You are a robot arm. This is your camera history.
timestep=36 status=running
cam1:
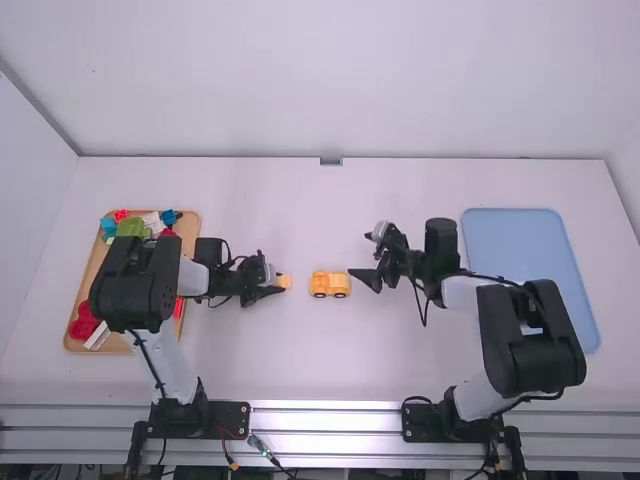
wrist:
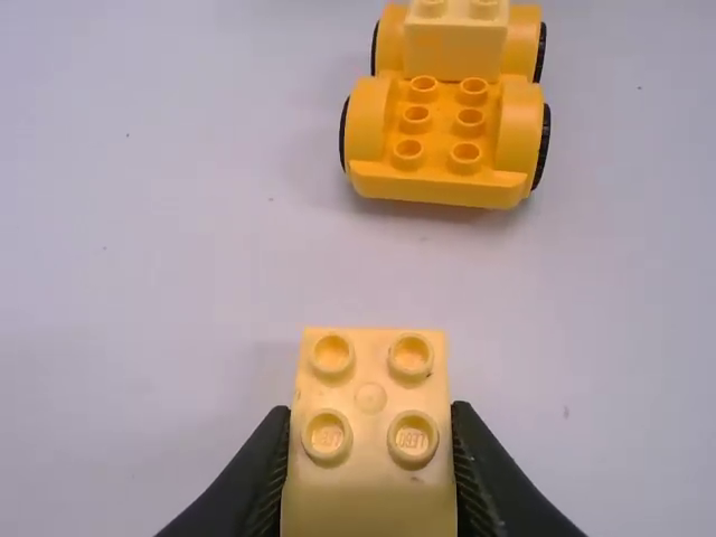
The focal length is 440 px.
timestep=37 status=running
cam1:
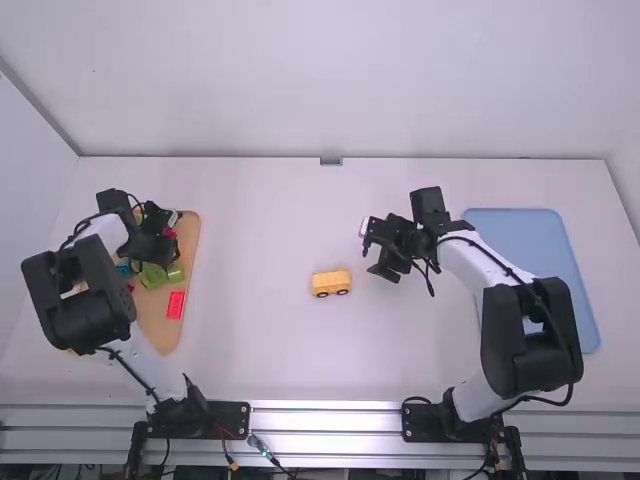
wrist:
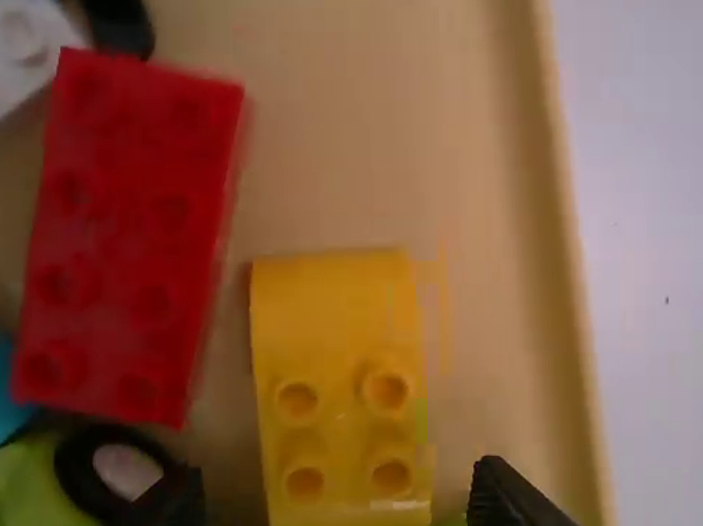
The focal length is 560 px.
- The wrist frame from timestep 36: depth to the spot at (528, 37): 5.5 inches.
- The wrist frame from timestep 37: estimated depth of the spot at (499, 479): 3.2 inches.
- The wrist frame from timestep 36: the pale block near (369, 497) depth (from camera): 3.1 inches.
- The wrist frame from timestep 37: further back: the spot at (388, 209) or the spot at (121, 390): The spot at (388, 209).
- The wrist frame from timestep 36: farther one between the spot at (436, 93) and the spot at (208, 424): The spot at (436, 93).
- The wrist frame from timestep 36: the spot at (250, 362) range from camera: 4.7 inches.
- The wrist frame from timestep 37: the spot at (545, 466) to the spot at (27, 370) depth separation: 1.2 inches.
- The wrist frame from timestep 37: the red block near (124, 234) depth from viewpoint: 3.9 inches.
